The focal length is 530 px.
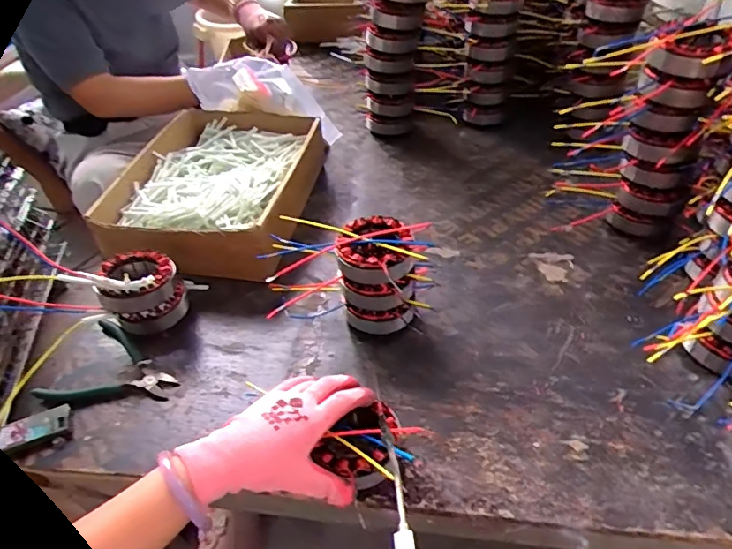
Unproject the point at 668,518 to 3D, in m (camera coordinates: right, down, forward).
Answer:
(0.259, 0.209, 0.450)

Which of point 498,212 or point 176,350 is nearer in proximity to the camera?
point 176,350

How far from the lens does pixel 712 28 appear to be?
1.867 feet

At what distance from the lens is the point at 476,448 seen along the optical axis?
1.684 feet

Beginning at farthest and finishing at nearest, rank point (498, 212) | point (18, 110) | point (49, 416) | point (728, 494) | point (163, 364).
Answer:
point (18, 110)
point (498, 212)
point (163, 364)
point (49, 416)
point (728, 494)

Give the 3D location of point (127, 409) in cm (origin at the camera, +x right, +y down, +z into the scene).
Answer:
(-25.9, 14.7, 57.4)

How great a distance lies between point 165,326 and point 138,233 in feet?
0.45

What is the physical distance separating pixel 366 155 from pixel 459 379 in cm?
50.6

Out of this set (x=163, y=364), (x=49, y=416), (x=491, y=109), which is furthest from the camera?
(x=491, y=109)

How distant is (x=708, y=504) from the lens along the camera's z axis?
0.46 metres

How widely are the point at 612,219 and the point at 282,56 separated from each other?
79.0 centimetres

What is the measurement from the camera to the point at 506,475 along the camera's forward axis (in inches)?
19.32

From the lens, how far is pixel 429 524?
50.5cm

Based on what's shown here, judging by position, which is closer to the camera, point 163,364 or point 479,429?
point 479,429

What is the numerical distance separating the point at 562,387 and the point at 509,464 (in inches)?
4.32

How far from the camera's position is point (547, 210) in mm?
784

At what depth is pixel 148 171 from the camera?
2.664ft

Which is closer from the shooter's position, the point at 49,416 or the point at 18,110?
the point at 49,416

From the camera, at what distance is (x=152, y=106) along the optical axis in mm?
1107

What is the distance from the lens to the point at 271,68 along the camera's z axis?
2.776ft

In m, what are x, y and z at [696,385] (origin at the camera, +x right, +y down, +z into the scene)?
(0.341, 0.114, 0.544)

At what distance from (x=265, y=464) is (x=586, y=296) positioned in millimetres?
445

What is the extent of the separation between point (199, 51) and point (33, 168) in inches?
38.63
